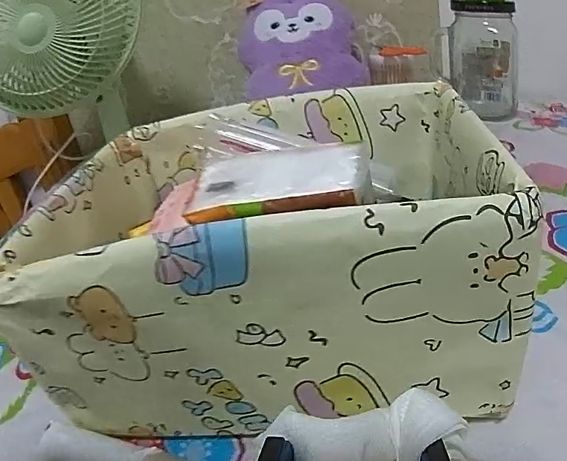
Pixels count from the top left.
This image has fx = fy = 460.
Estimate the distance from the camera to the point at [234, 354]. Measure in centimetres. 14.3
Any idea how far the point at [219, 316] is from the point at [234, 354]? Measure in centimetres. 1.6
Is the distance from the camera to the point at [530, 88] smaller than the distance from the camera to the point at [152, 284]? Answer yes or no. No
